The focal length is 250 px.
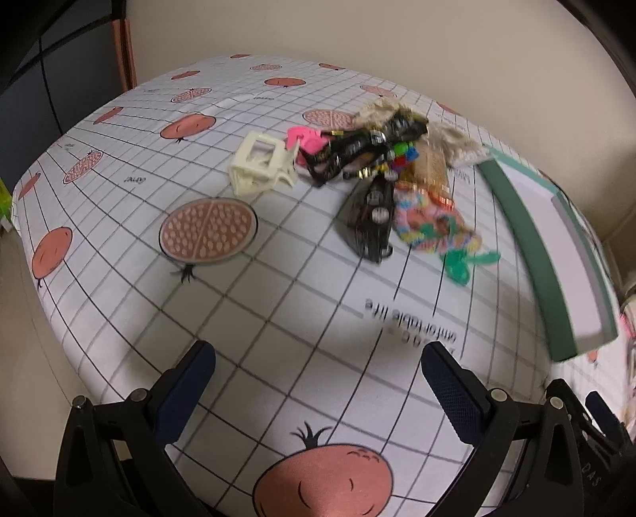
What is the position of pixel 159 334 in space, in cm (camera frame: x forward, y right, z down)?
(11.5, -8.9, 3.5)

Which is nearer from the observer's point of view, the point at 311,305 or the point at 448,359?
the point at 448,359

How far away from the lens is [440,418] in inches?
4.34

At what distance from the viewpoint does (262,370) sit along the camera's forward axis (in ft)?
0.38

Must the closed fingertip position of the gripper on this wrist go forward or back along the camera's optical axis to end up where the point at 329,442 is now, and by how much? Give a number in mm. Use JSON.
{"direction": "back", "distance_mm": 30}

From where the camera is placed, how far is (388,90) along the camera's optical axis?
0.38 metres

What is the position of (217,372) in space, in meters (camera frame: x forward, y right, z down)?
(0.111, -0.051, 0.051)

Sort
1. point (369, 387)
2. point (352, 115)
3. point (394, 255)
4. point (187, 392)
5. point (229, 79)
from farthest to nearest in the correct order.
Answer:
1. point (229, 79)
2. point (352, 115)
3. point (394, 255)
4. point (369, 387)
5. point (187, 392)

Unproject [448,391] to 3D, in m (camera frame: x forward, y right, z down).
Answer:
(0.079, 0.052, 0.047)

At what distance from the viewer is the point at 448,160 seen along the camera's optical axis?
22.3 centimetres

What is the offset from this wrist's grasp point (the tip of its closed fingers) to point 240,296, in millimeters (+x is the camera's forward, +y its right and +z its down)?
(3, -43, -22)

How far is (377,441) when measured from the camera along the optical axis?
0.336ft

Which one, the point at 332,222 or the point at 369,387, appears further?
the point at 332,222

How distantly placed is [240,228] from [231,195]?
1.37 inches

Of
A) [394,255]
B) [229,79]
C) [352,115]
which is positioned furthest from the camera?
[229,79]

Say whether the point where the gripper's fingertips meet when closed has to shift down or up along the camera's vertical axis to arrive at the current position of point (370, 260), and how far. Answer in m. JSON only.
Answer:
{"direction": "up", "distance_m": 0.043}

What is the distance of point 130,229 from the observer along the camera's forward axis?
0.15 metres

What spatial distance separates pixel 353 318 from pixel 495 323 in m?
0.11

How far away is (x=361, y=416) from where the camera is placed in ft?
0.36

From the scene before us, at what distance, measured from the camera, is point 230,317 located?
0.417 ft

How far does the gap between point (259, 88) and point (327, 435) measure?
1.435 feet

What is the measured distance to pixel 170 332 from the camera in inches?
4.60

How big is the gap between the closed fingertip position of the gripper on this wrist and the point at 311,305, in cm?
1.8

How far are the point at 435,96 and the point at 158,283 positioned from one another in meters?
0.63

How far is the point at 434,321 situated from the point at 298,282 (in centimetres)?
8.9

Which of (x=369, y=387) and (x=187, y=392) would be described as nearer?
(x=187, y=392)

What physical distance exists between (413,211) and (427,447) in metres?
0.17
